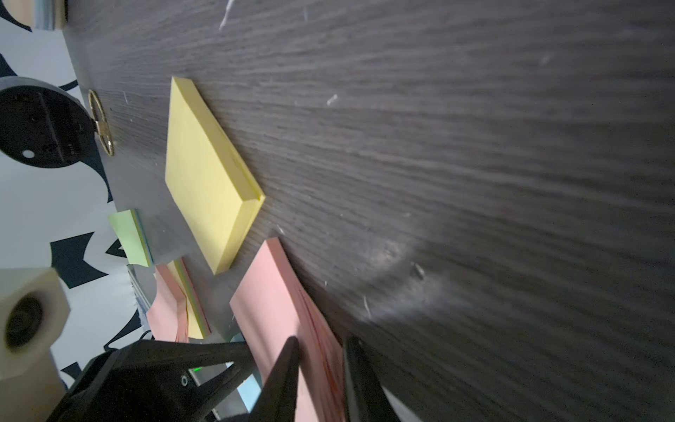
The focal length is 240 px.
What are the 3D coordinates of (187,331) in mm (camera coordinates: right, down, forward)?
(-141, 114, 243)

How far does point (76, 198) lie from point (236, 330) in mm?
489

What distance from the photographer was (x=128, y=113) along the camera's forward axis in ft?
0.713

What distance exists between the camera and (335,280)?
0.300 ft

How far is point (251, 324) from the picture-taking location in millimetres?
134

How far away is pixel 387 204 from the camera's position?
0.223 ft

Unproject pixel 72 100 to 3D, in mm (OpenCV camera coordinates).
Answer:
(-283, -119, 265)

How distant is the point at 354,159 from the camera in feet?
0.234

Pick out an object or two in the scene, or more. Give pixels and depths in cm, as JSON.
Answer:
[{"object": "green page", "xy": [131, 238], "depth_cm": 33.3}]

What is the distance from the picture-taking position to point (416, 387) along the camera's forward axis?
0.257 feet

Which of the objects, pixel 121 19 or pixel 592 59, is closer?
pixel 592 59

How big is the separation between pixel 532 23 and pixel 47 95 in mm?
395

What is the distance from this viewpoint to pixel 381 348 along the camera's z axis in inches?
3.32

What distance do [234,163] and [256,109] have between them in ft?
0.086

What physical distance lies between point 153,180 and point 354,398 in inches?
9.56

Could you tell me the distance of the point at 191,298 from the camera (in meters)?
0.221

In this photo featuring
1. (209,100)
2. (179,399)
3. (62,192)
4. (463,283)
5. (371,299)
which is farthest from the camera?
(62,192)

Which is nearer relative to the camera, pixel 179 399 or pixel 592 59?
pixel 592 59
